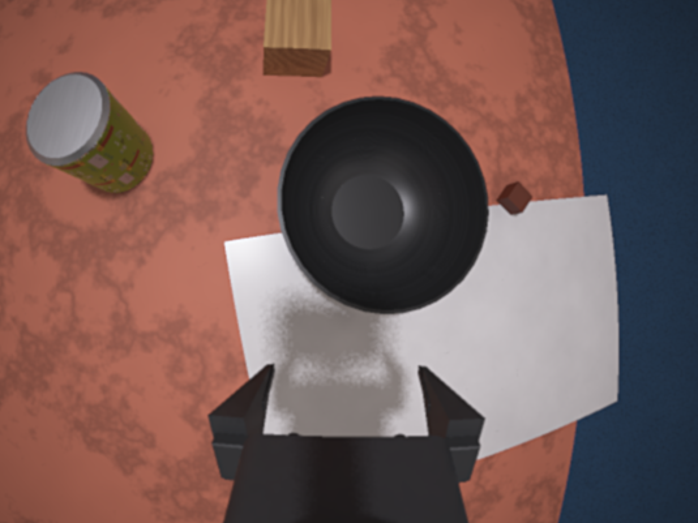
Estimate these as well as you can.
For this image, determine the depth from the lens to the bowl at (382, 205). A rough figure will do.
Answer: about 37 cm
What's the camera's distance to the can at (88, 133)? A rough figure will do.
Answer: about 21 cm
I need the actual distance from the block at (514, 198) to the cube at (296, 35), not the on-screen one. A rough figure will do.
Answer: about 25 cm
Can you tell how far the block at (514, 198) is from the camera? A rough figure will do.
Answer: about 38 cm
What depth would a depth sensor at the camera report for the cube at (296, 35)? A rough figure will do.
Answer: about 30 cm
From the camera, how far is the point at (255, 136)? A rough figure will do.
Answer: about 35 cm
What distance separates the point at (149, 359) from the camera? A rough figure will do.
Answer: about 33 cm
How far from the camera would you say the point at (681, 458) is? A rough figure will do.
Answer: about 160 cm
